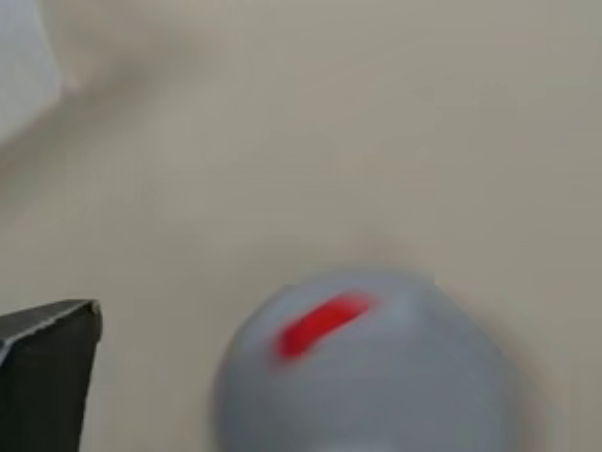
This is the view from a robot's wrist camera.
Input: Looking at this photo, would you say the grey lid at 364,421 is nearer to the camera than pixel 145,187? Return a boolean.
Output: True
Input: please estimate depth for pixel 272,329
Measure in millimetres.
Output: About 173 mm
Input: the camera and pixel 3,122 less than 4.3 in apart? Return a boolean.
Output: False
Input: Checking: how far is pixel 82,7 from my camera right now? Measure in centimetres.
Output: About 23.9 cm
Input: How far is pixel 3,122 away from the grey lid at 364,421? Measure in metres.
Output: About 0.125 m
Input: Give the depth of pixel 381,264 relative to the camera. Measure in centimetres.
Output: About 18.4 cm
